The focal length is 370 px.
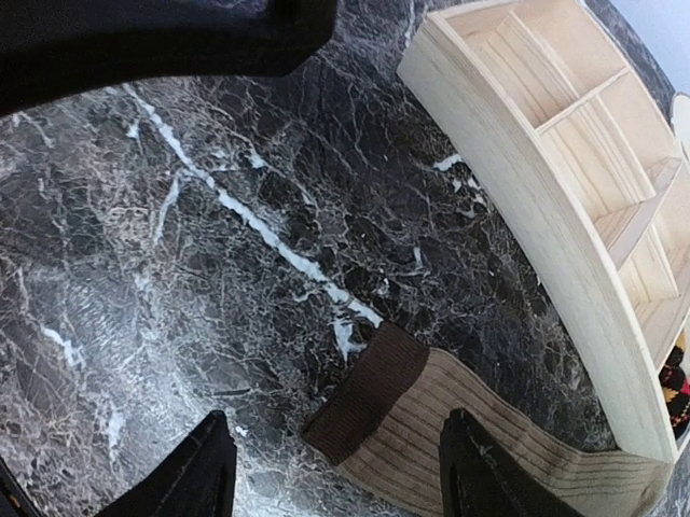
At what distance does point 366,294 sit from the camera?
17.8cm

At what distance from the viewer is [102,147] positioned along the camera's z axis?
0.542 ft

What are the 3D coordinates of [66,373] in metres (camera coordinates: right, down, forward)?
(-0.134, 0.057, 0.144)

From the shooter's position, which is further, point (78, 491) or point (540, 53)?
point (540, 53)

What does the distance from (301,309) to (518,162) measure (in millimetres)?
129

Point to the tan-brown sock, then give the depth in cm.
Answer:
[419, 424], 16.9 cm

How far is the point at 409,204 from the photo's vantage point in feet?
0.623

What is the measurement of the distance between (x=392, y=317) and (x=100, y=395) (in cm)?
15.1

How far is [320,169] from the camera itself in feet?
0.605

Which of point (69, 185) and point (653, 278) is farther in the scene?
point (653, 278)

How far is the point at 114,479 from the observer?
0.139 m

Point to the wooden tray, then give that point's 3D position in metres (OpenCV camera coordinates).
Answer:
(539, 206), at (0.104, -0.027, 0.167)

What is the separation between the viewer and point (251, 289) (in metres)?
0.169

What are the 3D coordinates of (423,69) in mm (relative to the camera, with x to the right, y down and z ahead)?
(48, -104, 182)

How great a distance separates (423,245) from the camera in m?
0.187

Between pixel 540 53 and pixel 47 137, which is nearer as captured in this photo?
pixel 47 137

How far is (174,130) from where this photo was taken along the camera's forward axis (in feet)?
0.571

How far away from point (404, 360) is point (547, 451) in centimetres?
11.9

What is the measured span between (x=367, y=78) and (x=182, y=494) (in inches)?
8.41
